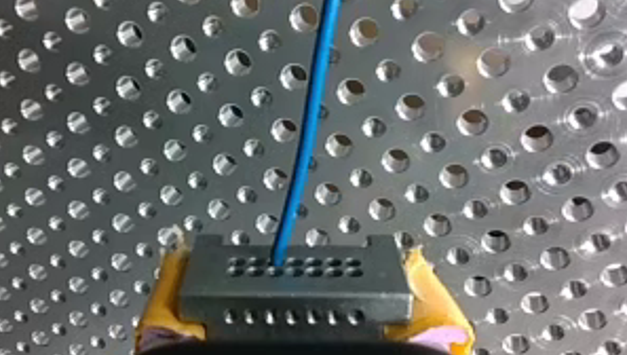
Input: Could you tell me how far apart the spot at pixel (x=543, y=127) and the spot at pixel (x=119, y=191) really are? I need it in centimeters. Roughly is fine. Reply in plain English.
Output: A straight line from the spot at pixel (x=543, y=127) to the spot at pixel (x=119, y=191) would be 16 centimeters long.
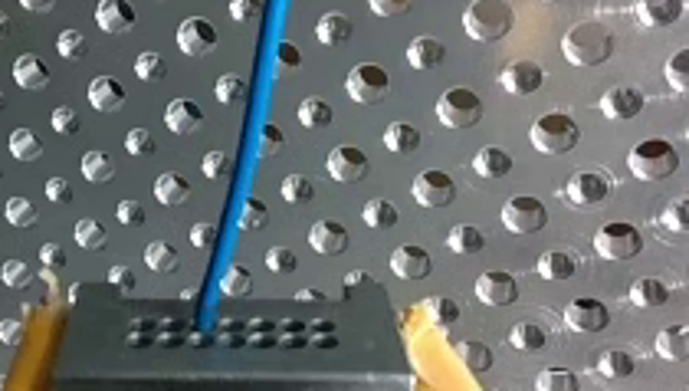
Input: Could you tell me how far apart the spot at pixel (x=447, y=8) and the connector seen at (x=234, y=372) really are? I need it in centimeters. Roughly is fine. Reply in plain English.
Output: A straight line from the spot at pixel (x=447, y=8) to the connector seen at (x=234, y=372) would be 12 centimeters long.
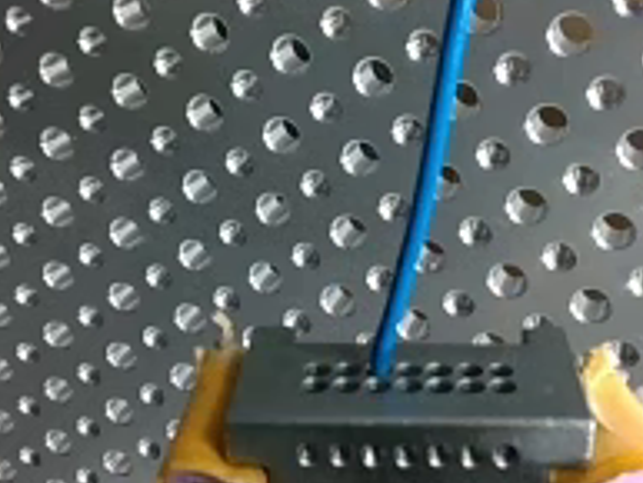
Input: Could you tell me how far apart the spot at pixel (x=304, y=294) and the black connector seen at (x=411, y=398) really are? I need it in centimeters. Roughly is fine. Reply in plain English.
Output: A straight line from the spot at pixel (x=304, y=294) to the black connector seen at (x=411, y=398) would be 14 centimeters long.
